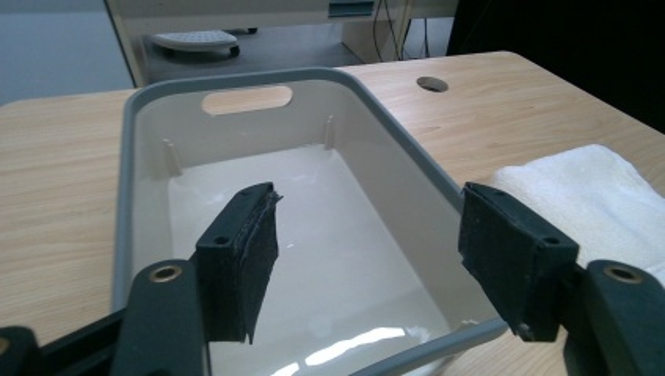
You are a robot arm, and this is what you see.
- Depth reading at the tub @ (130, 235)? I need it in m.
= 0.174
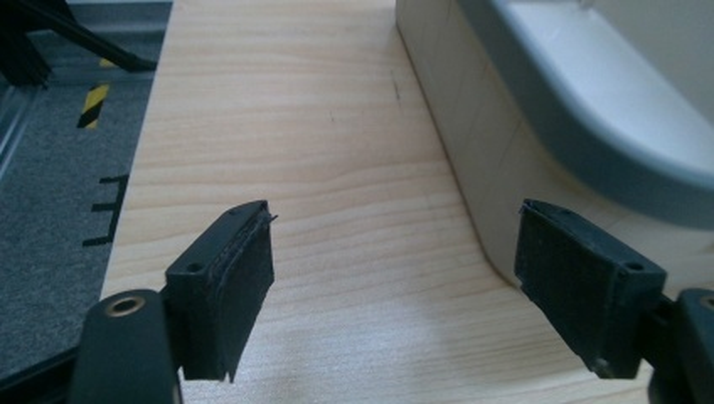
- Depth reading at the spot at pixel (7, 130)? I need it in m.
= 0.903
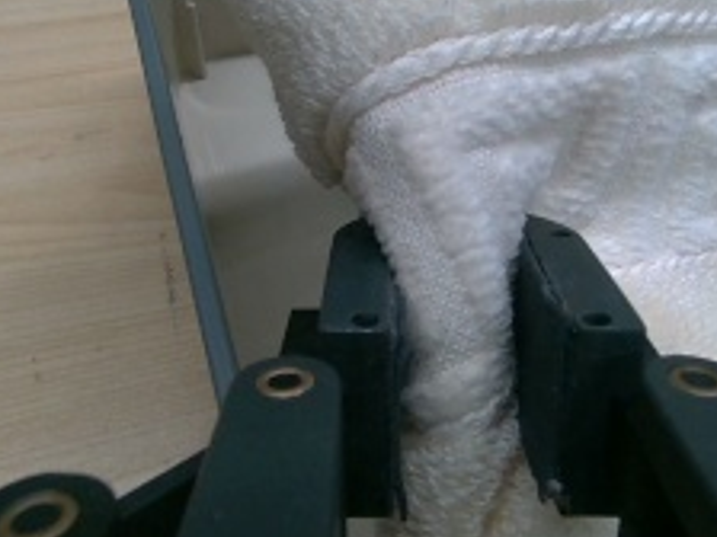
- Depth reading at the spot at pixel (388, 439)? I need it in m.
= 0.080
